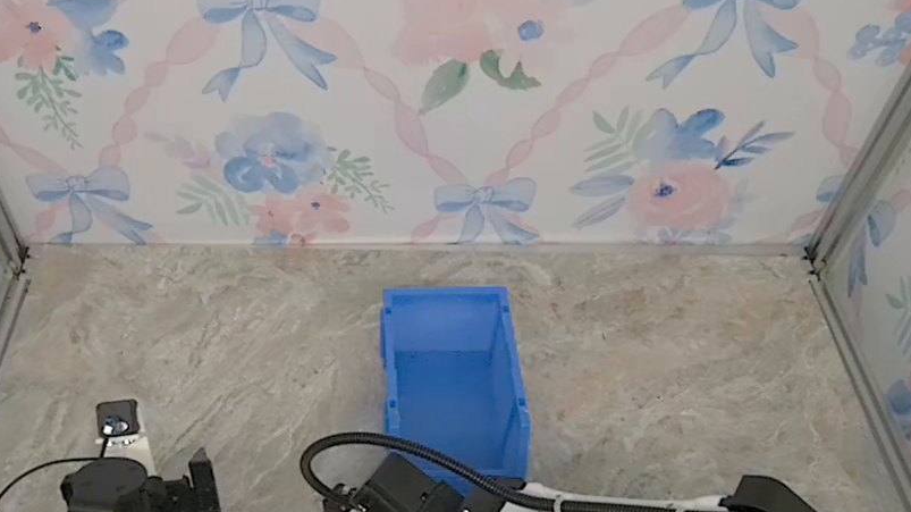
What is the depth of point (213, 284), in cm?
118.3
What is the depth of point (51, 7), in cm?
97.2
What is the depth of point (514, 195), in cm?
119.4
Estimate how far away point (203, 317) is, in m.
1.153
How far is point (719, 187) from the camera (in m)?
1.179
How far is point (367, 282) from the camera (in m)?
1.194
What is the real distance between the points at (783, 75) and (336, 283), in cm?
62.5
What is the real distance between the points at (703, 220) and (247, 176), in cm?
65.7
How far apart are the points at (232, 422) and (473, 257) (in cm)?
42.7
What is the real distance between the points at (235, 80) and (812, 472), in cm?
84.0
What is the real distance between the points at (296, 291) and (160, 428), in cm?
27.2
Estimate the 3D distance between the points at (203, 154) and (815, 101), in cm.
78.6
